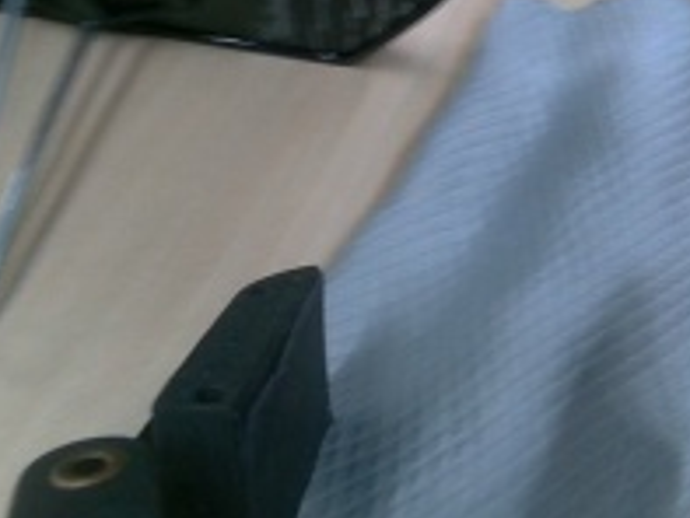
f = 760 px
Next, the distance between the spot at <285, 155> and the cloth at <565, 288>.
6.8 cm
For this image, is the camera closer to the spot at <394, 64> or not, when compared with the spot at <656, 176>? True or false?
false
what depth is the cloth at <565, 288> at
11.7 cm
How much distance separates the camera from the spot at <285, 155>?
15.9 cm
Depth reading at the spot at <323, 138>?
16.1 cm
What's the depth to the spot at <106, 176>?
15.8 cm
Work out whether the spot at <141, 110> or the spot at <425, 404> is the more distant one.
the spot at <141, 110>
